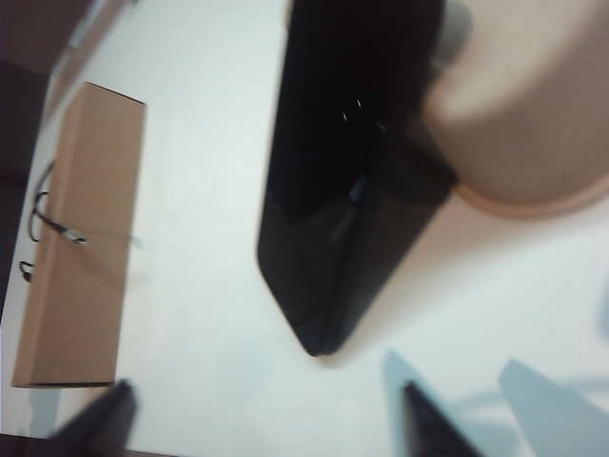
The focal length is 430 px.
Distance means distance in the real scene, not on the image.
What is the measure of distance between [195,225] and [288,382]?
0.162m

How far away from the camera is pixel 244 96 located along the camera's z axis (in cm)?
33.0

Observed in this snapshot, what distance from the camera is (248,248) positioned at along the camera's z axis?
0.918ft

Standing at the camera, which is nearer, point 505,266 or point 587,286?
point 587,286

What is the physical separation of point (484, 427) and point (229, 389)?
0.159m

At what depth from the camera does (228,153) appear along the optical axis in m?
0.327

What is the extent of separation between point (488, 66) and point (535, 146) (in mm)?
28

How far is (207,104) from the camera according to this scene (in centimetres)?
37.4

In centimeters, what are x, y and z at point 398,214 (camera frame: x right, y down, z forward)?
(4.0, -0.6, 19.7)

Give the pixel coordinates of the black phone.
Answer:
(352, 171)

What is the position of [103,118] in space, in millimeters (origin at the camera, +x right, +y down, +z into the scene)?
(-214, -112, 450)

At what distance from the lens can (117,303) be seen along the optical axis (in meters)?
0.408

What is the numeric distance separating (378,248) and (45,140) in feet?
3.127

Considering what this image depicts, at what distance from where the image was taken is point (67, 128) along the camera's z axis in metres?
0.455

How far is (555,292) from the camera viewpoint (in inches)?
5.63

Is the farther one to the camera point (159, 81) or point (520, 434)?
point (159, 81)

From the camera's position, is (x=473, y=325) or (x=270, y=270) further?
(x=270, y=270)

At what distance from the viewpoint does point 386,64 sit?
13.3 cm
